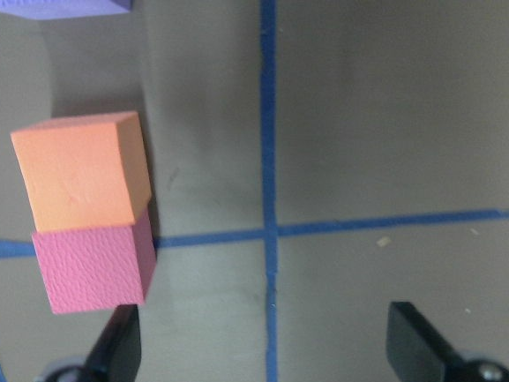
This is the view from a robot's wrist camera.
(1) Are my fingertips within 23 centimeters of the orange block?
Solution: yes
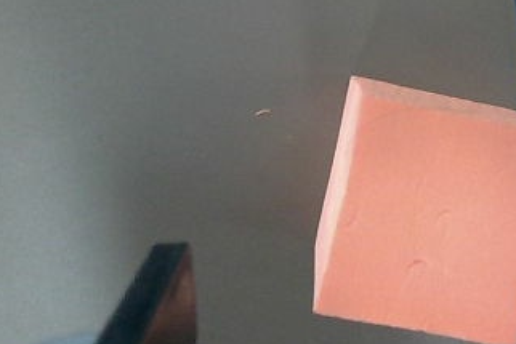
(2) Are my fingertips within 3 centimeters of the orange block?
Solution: no
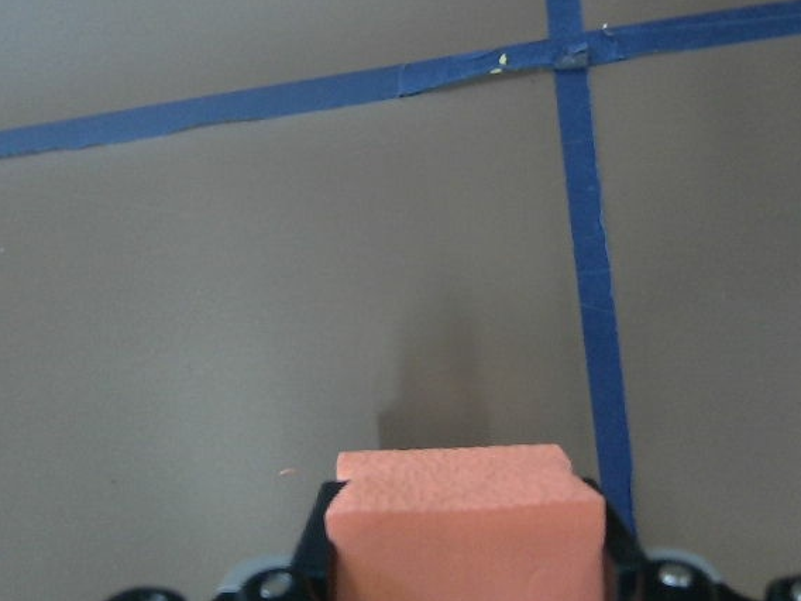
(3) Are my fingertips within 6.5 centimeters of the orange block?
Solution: yes
